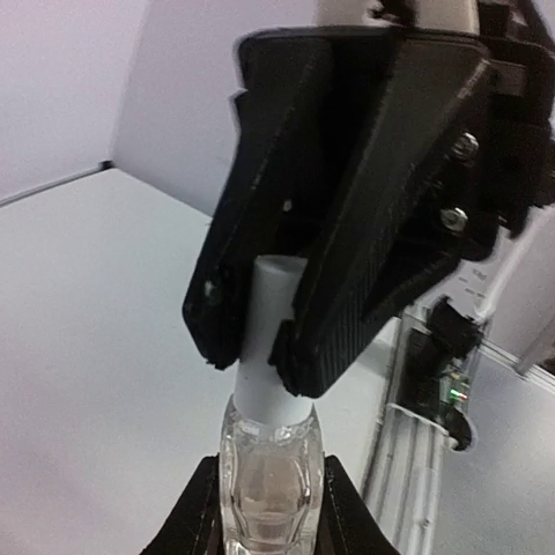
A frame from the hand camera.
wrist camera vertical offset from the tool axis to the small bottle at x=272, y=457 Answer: 2.4 cm up
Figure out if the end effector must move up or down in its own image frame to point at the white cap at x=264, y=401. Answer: up
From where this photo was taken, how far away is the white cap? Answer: 7.3 cm
